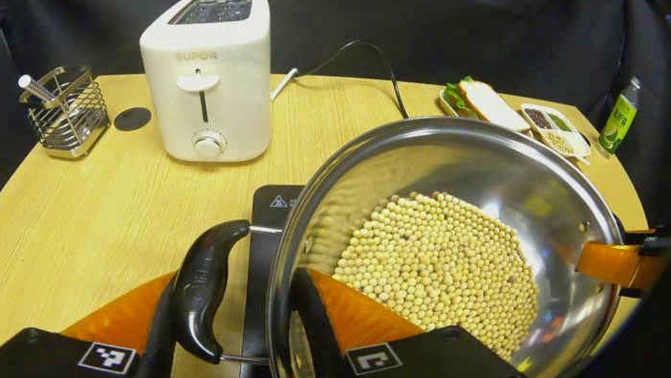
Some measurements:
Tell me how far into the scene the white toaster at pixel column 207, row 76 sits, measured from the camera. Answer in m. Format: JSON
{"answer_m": 0.214}
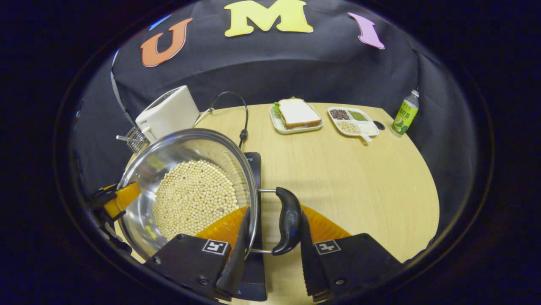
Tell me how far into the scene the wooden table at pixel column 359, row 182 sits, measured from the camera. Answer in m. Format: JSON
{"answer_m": 0.260}
